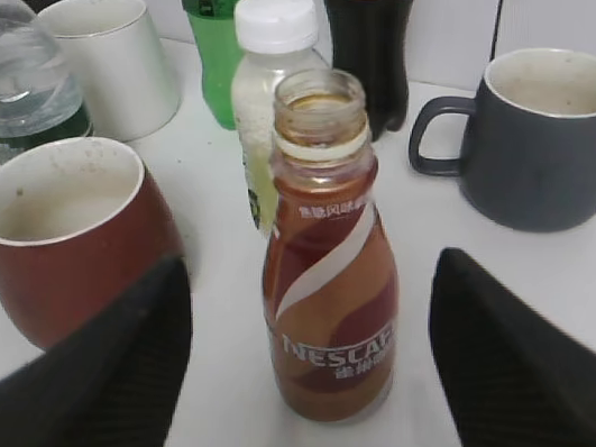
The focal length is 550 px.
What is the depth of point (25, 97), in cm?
29.5
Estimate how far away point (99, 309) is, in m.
0.246
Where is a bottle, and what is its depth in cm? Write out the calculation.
Location: (329, 273)
Opposite edges: (267, 250), (386, 241)
Apparent span = √((386 - 267)² + (250 - 241)²) = 119 px
Actual span ≈ 4.3 cm
Depth = focal length × actual span / apparent span = 550 × 4.3 / 119 = 19.9 cm
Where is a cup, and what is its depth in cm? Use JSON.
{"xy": [535, 166], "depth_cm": 29.4}
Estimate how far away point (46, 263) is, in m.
0.226
